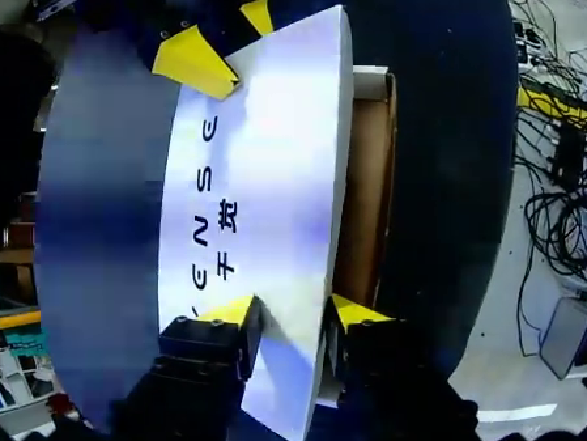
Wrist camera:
How far does the camera sit from the point at (419, 29) (cm)? No need to be exact. Number only.
15

How far is the point at (405, 75) from where the picture was taken (cm)? No need to be exact. Number only.
15

Please tell me whether the point at (289, 241) or the point at (473, 278) is farther from the camera.
point at (473, 278)

What's the z-distance of the point at (531, 195) from the camera (cm)? No need to be exact. Number only.
62

What distance separates the point at (170, 309) from the camera (cm)? No need to be exact. Number only.
17

